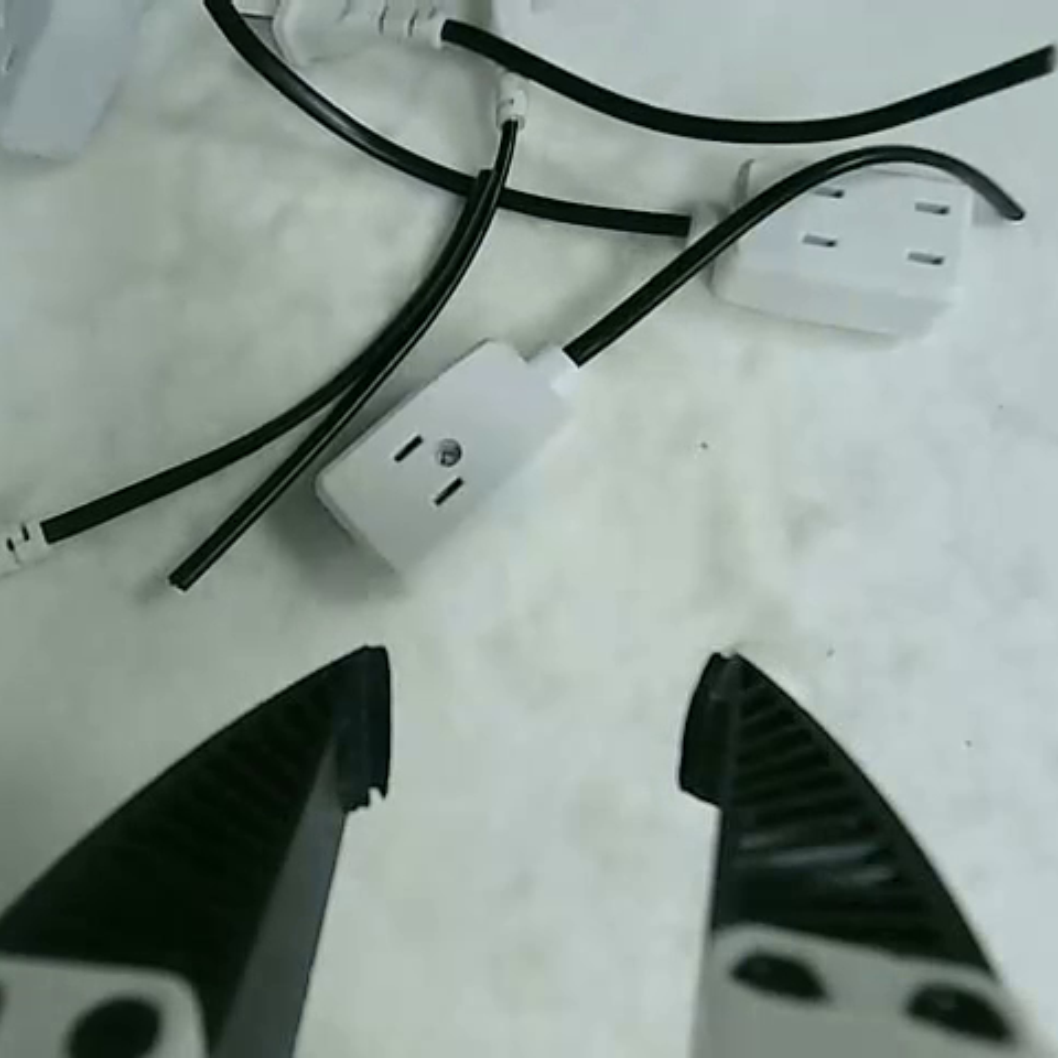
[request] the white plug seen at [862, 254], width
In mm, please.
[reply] 41 mm
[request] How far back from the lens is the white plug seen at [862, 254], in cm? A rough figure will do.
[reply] 21 cm
